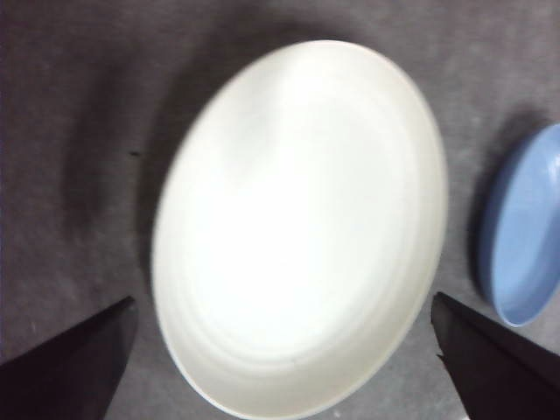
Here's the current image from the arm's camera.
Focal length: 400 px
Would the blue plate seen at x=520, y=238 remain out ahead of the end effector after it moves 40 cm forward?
No
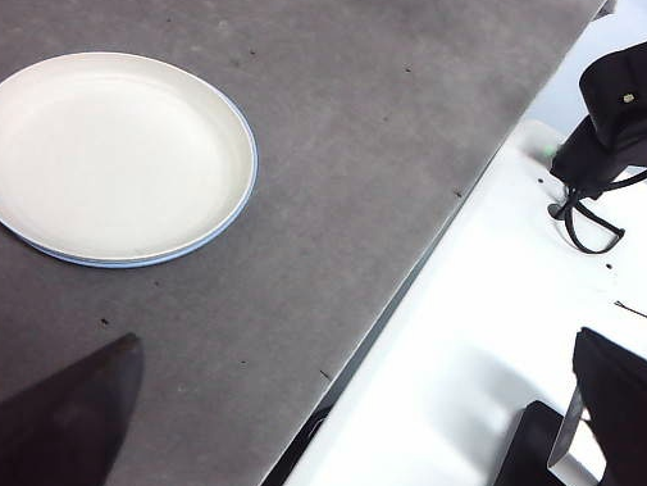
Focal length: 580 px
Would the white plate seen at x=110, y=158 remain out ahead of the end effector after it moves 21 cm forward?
Yes
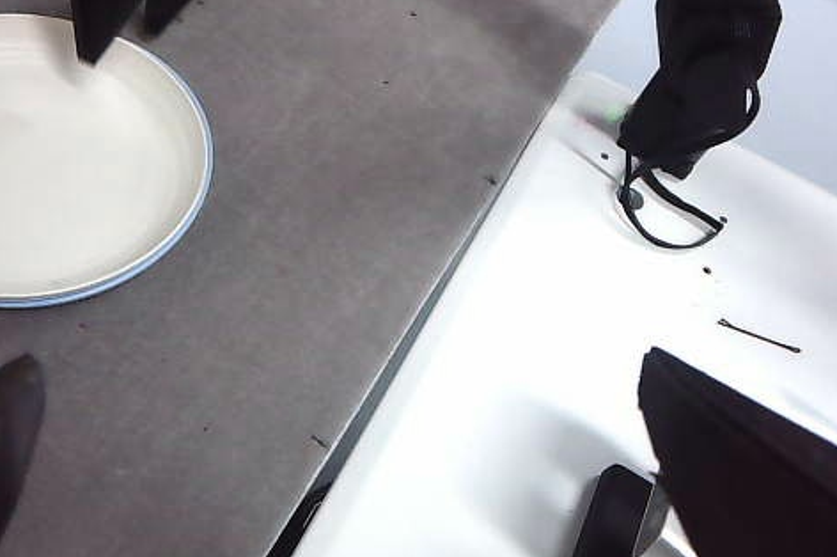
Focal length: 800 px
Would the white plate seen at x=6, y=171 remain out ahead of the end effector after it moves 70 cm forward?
No
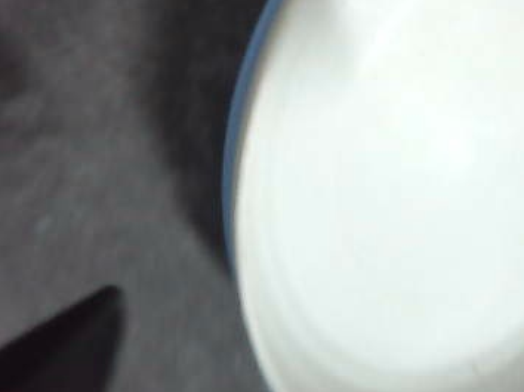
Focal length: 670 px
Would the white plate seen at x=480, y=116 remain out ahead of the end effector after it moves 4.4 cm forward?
Yes
